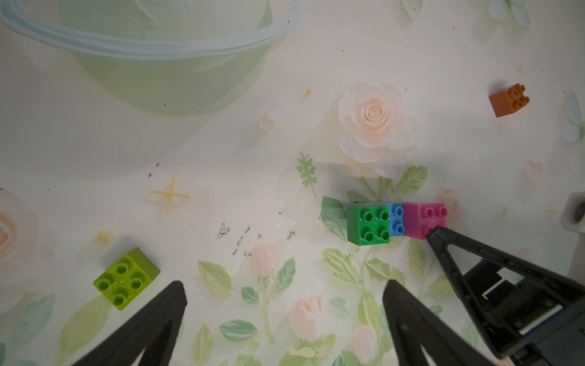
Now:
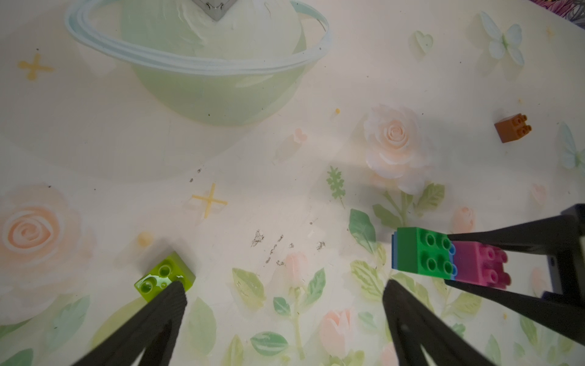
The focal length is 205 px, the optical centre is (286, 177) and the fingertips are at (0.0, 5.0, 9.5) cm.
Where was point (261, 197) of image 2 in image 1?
[225, 189]
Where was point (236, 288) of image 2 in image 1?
[202, 280]
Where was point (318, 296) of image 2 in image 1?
[287, 284]
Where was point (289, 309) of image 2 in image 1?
[258, 298]
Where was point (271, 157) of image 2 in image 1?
[235, 146]
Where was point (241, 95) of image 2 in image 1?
[200, 80]
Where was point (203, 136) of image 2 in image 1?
[159, 127]
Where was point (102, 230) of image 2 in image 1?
[60, 230]
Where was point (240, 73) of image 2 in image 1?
[197, 56]
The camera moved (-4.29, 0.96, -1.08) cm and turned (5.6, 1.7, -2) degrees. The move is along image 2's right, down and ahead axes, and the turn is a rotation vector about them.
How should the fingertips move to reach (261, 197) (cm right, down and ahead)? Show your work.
In image 1: (225, 189)
Lens distortion: small
Without the rotation = (225, 189) rotated by (-5.6, -1.7, 2) degrees = (217, 207)
Parallax in x = 217 − 261 = -44 px
Pixels from centre = 217 − 286 = -69 px
Depth = (focal length × move right − pixels from centre × move ahead) / parallax = (205 × (-4.29) − (-69) × (-1.08)) / (-44) = (-879.45 − 74.52) / (-44) = -953.97 / (-44) = 21.7 cm
Right of the camera = (x − centre x) × depth / focal length = (261 − 286) × 21.7 / 205 = -2.6 cm
Down from the camera = (y − centre y) × depth / focal length = (197 − 177) × 21.7 / 205 = 2.1 cm
From the fingertips = (right, down, depth) − fingertips = (-2.6, 2.1, 21.7) − (0.0, 5.0, 9.5) = (-2.6, -2.9, 12.2) cm
Would closing now pinch that exact spot? no
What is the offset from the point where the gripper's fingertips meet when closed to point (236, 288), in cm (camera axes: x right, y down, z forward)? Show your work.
In image 1: (202, 280)
Lens distortion: small
Without the rotation = (202, 280) rotated by (-5.6, -1.7, 2) degrees = (186, 305)
Parallax in x = 186 − 236 = -50 px
Pixels from centre = 186 − 286 = -100 px
Depth = (focal length × move right − pixels from centre × move ahead) / parallax = (205 × (-4.29) − (-100) × (-1.08)) / (-50) = (-879.45 − 108) / (-50) = -987.45 / (-50) = 19.7 cm
Right of the camera ≈ -4.8 cm
Down from the camera ≈ 10.0 cm
From the fingertips = (right, down, depth) − fingertips = (-4.8, 10.0, 19.7) − (0.0, 5.0, 9.5) = (-4.8, 5.0, 10.2) cm
Would closing now pinch that exact spot? no
